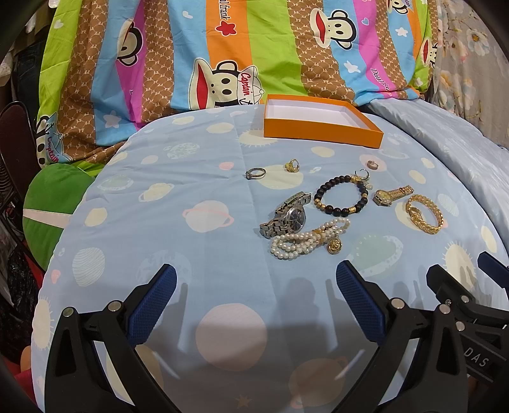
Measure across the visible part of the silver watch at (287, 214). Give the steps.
Real size ≈ 2.8 cm
Endpoints: (279, 206), (300, 229)
Size in pixels = sqrt((300 - 279)^2 + (229 - 206)^2) = 31 px
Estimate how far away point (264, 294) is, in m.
0.127
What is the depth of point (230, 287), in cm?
13.2
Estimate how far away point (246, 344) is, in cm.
10.2
